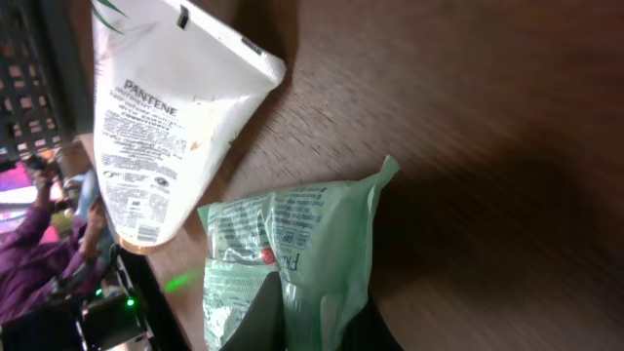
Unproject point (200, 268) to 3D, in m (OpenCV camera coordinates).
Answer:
(-0.092, 0.079, 0.265)

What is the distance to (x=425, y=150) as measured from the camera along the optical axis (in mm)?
80

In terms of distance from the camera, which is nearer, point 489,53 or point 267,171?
point 489,53

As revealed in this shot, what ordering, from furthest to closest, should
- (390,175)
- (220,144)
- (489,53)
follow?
1. (220,144)
2. (390,175)
3. (489,53)

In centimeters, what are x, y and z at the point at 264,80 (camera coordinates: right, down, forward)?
(-1.6, -3.4, 11.4)

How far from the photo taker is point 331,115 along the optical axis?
4.02 inches

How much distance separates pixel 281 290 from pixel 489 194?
0.053m

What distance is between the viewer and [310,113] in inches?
4.30

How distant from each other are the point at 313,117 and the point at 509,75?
0.061 m

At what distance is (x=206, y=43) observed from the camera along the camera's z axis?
110 millimetres

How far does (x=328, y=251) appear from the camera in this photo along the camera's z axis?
7.5 cm

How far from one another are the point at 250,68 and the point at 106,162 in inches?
3.92

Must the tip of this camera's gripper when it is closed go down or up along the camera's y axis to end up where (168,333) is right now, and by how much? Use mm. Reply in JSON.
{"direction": "down", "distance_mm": 184}

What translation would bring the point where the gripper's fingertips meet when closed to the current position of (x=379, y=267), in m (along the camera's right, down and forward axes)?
(0.023, -0.005, 0.008)

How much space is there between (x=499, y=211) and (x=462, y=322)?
35 mm

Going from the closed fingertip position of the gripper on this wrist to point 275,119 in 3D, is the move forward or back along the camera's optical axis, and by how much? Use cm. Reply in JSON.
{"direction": "forward", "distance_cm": 3.1}

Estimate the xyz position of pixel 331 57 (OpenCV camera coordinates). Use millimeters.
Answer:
(7, -35, 95)

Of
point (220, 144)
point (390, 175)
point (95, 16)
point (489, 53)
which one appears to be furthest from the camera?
point (220, 144)

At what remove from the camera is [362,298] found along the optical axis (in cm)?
7.0

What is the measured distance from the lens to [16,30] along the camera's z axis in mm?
415

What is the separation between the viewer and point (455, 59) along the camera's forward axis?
0.225 ft

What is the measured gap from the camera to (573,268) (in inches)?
2.42

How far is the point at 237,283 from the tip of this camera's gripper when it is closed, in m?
0.039

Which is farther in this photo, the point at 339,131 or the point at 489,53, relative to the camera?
the point at 339,131

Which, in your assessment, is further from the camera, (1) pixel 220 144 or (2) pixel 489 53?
(1) pixel 220 144

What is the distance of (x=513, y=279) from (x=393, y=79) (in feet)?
0.181

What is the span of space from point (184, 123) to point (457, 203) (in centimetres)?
10.8
